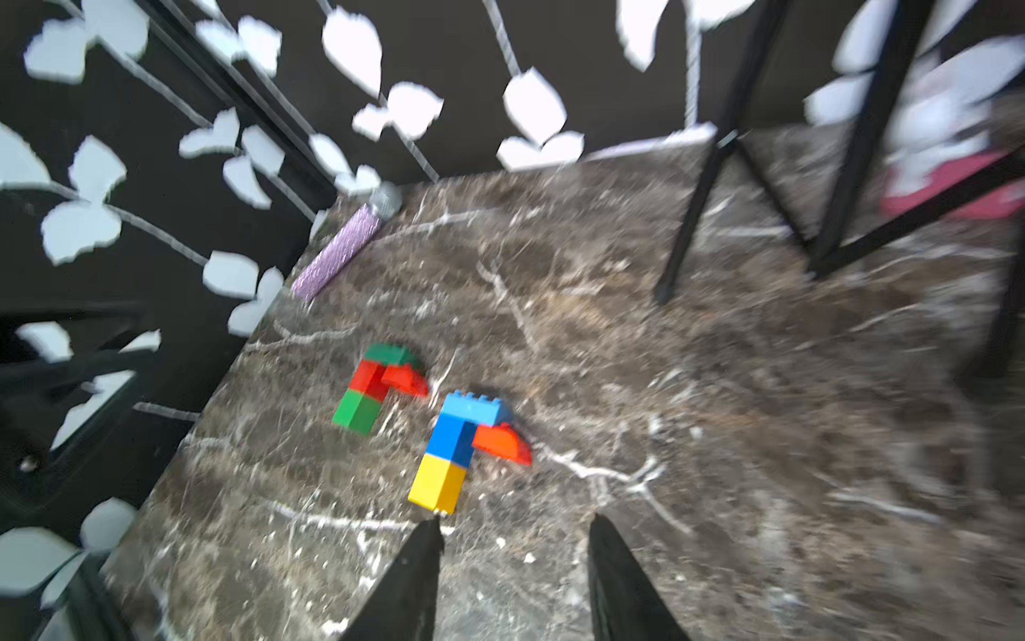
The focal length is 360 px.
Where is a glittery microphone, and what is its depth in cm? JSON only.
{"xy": [382, 208], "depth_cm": 61.8}
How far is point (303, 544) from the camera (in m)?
0.40
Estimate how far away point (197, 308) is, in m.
0.65
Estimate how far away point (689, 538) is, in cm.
25.6
